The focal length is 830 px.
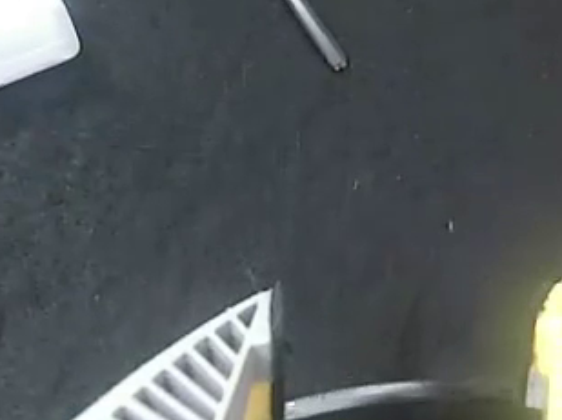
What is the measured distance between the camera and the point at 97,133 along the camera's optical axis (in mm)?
210

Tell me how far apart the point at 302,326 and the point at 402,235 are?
0.033 metres

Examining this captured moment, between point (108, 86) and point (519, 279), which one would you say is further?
point (108, 86)

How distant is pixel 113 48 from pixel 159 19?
0.015 metres

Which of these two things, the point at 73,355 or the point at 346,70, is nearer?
the point at 73,355

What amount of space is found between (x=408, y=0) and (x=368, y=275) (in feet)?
0.280

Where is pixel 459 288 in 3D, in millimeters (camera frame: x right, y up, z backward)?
(41, -18, -188)

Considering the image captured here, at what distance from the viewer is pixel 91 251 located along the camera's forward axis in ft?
0.638

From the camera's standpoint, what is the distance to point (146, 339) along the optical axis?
18.4 cm

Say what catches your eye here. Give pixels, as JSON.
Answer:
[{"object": "thin cable", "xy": [382, 397]}]

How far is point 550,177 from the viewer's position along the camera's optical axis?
7.91 inches

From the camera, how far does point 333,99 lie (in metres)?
0.214

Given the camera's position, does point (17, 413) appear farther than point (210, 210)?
No

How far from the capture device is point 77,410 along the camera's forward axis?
0.582 feet

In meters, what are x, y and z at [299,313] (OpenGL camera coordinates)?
(0.004, -0.023, -0.186)

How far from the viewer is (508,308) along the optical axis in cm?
18.5

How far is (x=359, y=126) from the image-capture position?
209 mm

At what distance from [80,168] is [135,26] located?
0.045 meters
